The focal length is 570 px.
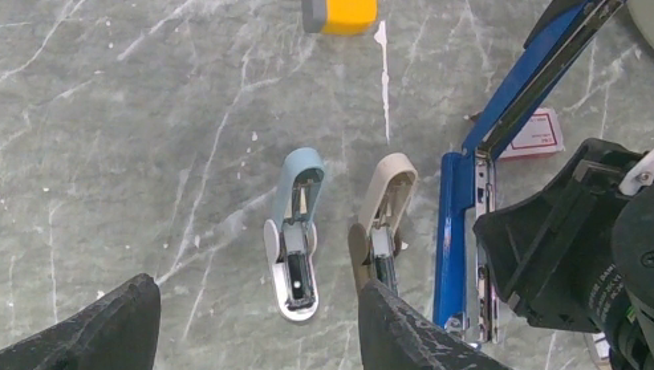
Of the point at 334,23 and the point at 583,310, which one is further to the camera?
the point at 334,23

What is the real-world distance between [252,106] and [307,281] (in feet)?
0.414

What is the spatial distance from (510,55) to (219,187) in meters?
0.276

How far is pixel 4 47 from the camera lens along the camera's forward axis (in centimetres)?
34.4

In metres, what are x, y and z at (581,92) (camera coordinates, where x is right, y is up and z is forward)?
(0.217, 0.079, 0.514)

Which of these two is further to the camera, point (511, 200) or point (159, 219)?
point (511, 200)

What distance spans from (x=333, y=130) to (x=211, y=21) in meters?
0.114

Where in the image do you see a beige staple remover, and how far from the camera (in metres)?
(385,215), 0.372 metres

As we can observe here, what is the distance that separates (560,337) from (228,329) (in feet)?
0.835

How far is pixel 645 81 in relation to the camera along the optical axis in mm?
546

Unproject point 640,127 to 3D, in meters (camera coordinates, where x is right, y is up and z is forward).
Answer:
(0.274, 0.049, 0.528)

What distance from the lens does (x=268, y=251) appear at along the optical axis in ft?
1.213

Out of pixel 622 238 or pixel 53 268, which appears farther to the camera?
pixel 53 268

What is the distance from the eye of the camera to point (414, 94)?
1.471 feet

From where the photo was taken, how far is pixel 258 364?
0.351 m

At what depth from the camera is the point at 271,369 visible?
0.353 m

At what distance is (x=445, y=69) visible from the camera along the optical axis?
0.466m

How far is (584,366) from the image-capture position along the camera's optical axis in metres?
0.441
